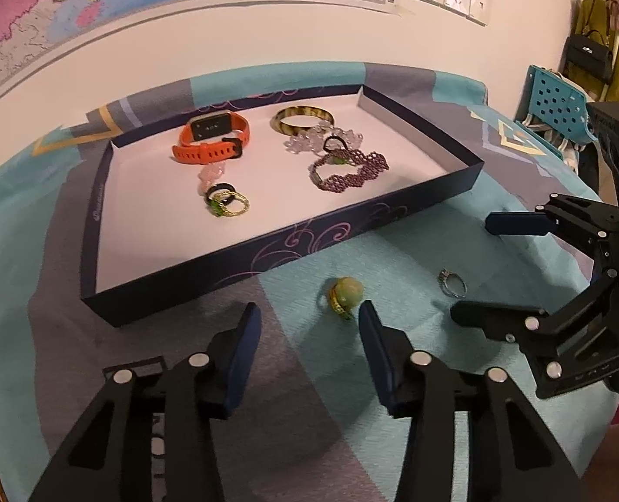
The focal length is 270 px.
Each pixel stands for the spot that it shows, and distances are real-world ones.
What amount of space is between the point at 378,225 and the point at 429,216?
48mm

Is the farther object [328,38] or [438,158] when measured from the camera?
[328,38]

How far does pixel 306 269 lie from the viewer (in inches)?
5.91

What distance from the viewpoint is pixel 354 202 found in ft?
0.607

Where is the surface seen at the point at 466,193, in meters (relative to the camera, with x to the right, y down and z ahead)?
(0.140, -0.050, 0.205)

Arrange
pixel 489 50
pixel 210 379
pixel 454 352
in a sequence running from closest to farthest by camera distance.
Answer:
pixel 210 379 < pixel 454 352 < pixel 489 50

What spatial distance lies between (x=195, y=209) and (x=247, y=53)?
0.245m

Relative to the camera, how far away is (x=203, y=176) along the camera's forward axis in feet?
0.619

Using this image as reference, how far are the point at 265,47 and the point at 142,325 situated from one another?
13.49 inches

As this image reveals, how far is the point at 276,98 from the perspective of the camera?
0.250 meters

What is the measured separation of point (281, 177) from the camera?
0.197 m

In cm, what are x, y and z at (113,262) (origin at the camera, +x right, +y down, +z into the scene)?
(-12.3, 0.9, 13.6)

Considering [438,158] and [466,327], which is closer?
[466,327]

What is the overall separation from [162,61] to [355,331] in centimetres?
35.0

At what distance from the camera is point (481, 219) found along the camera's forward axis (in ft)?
0.609

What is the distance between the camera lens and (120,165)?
20.2cm

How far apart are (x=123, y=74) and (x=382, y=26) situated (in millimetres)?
380

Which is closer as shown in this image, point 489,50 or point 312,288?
point 312,288

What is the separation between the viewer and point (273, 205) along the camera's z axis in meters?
0.178

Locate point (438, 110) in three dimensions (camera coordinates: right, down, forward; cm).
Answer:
(19.2, -20.7, 32.3)

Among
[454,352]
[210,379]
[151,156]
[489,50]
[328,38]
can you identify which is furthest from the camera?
[489,50]

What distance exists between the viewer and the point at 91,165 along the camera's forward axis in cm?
20.6

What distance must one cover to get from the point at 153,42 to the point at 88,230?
0.831 feet
